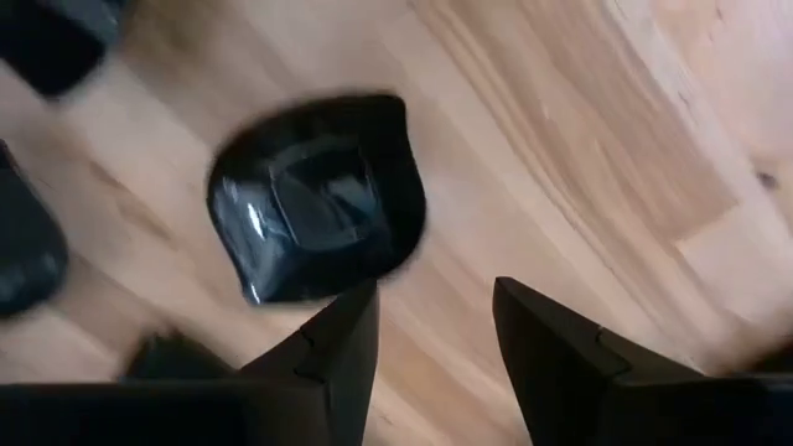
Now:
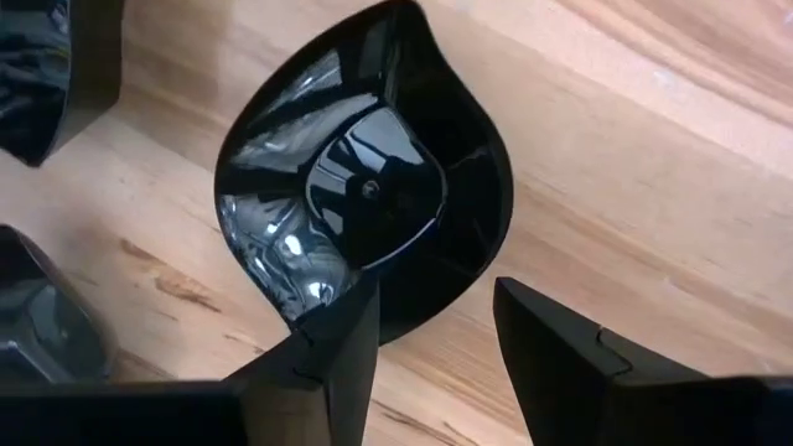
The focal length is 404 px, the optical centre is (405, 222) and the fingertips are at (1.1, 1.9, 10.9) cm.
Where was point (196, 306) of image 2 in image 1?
[149, 232]
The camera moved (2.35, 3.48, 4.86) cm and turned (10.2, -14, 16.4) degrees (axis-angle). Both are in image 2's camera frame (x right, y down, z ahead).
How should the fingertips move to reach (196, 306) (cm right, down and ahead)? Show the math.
Match in image 1: (149, 232)
Lens distortion: small
With the camera's turn undone = (149, 232) rotated by (-10.2, 14, -16.4) degrees = (286, 353)
Shift in x = 286 - 196 = 90 px
Pixels from centre = 286 - 405 = -119 px
Depth = (focal length * move right - pixels from centre * move ahead) / shift = (404 * 2.35 - (-119) * 4.86) / 90 = (949.4 - (-578.34)) / 90 = 1527.74 / 90 = 17.0 cm
Right of the camera = (x - centre x) * depth / focal length = (196 - 405) * 17.0 / 404 = -8.8 cm
Down from the camera = (y - centre y) * depth / focal length = (306 - 222) * 17.0 / 404 = 3.5 cm
From the fingertips = (right, down, depth) - fingertips = (-8.8, 3.5, 17.0) - (1.1, 1.9, 10.9) = (-9.9, 1.6, 6.1) cm
Between the fingers? no
